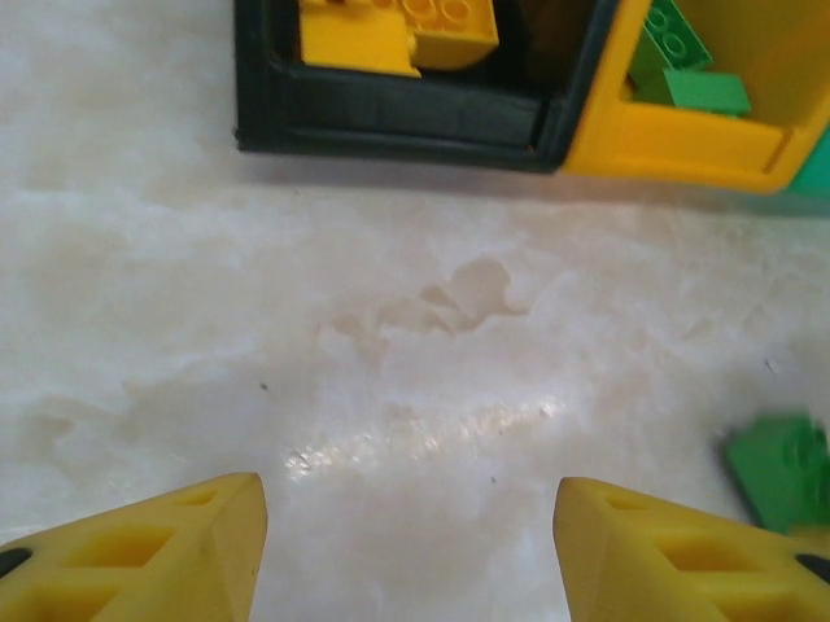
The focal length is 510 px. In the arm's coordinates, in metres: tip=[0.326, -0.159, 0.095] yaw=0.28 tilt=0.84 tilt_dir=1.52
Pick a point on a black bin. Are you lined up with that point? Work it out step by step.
Black bin: pixel (389, 117)
Spot straight below the gripper: (325, 493)
Offset right in the picture ≈ 0.007 m
Offset up in the picture ≈ 0.121 m
Picture right, in the arm's axes = (cos(yaw), sin(yaw)) = (cos(0.28), sin(0.28)) = (0.961, 0.276)
Picture up, in the arm's axes = (-sin(yaw), cos(yaw)) = (-0.276, 0.961)
Move = offset right × picture right + offset up × picture up = 0.007 × (0.961, 0.276) + 0.121 × (-0.276, 0.961) = (-0.027, 0.118) m
Target = tip + move = (0.326, -0.159) + (-0.027, 0.118) = (0.299, -0.041) m
Length of the move = √((-0.027)² + 0.118²) = 0.121 m
Lined up (within 0.02 m)? 0.121 ≥ 0.02, so no
